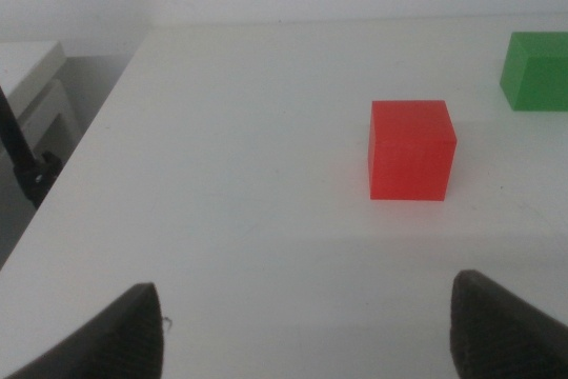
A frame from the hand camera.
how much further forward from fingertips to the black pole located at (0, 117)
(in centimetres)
32.6 centimetres
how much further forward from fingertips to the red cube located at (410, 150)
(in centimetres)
18.1 centimetres
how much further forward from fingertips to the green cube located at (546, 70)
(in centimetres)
28.4 centimetres
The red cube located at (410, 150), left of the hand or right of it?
right
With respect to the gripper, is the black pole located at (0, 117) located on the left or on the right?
left
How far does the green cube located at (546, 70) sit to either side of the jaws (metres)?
0.195 metres to the right
